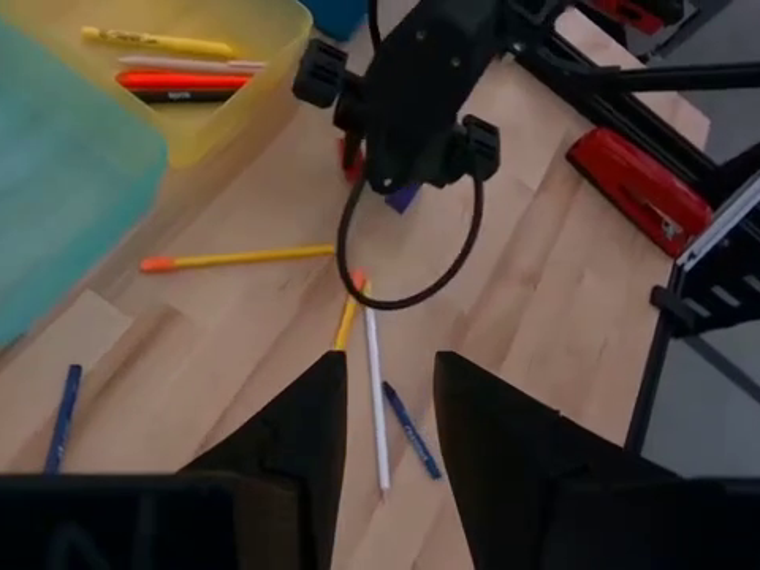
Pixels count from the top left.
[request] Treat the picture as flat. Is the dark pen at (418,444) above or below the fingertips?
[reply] below
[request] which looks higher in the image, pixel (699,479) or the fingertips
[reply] the fingertips
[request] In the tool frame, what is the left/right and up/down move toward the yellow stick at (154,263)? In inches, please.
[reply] left 6.4 inches / down 2.4 inches
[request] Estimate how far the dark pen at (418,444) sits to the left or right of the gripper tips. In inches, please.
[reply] right 1.8 inches
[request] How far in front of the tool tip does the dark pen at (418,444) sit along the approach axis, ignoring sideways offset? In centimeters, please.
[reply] 25.6 centimeters
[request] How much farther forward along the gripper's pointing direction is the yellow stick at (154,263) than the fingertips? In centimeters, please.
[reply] 28.1 centimeters
